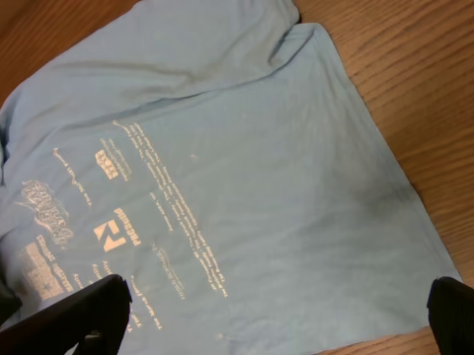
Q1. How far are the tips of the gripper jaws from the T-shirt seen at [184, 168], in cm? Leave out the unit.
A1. 32.0

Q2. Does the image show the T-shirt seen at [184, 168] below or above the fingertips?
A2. above

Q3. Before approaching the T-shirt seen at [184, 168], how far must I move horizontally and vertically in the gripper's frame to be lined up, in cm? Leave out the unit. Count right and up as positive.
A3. [-11.7, -8.2]

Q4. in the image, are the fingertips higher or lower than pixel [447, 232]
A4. lower

